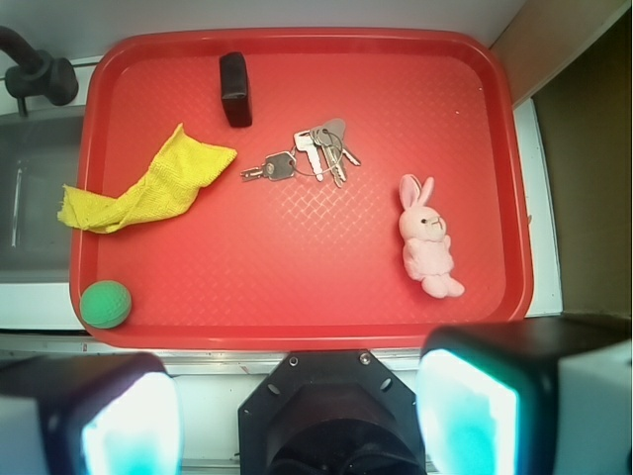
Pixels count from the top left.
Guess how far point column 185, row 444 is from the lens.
27.9 centimeters.
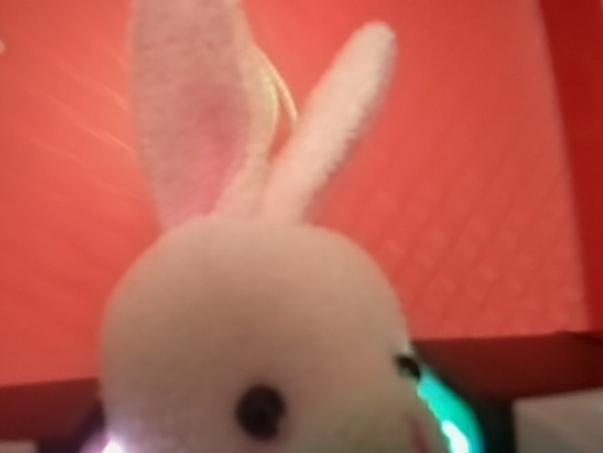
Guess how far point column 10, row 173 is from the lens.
9.7 centimeters.
